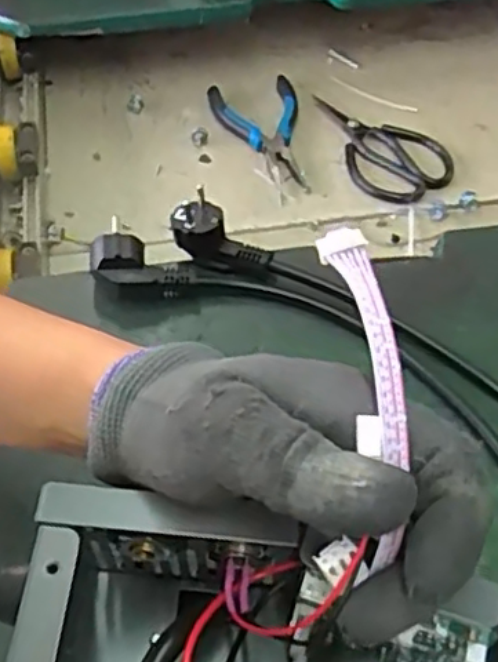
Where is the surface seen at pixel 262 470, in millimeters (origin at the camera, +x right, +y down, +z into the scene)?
(4, 42, 233)

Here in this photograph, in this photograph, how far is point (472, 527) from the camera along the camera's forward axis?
0.726 ft

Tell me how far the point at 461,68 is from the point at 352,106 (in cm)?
13.1

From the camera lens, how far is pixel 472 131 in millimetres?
757

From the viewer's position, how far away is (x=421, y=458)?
0.787ft

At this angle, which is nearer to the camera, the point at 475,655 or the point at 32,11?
the point at 475,655

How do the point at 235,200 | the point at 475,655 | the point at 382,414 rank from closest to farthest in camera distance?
the point at 382,414
the point at 475,655
the point at 235,200

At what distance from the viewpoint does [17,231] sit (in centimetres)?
64.7

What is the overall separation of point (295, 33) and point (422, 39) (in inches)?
5.47

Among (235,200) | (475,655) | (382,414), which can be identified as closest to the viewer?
(382,414)

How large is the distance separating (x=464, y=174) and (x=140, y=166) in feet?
1.00

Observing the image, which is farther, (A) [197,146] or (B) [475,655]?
(A) [197,146]

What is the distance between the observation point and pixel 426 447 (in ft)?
0.79

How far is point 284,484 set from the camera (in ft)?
0.75

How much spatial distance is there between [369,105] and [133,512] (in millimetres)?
611

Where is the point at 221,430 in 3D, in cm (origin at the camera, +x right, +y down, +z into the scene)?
(-0.9, 3.0, 23.8)

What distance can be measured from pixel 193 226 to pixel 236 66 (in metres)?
0.37

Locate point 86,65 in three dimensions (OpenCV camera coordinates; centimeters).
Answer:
(-17.3, -28.3, 80.8)

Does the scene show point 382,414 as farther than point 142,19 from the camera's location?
No

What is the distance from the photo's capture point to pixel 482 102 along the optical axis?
2.565ft

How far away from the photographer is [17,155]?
25.42 inches

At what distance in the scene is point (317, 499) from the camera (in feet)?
0.74

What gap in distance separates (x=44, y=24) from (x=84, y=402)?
0.53 meters
